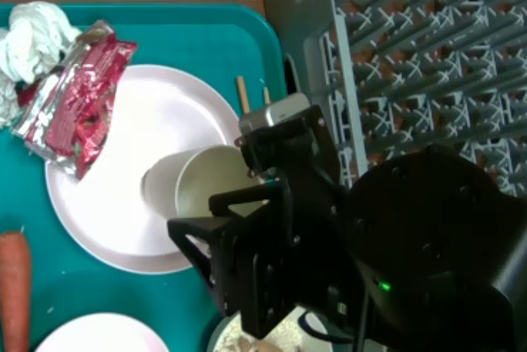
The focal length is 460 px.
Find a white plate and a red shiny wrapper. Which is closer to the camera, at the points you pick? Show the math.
White plate: pixel (173, 116), depth ≈ 43.2 cm
Red shiny wrapper: pixel (61, 126), depth ≈ 36.7 cm
Depths: 36.7 < 43.2
Closer to the camera: red shiny wrapper
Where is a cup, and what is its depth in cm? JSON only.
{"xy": [197, 173], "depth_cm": 34.3}
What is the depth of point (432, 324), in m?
0.185
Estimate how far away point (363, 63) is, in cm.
48.3
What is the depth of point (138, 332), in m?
0.374
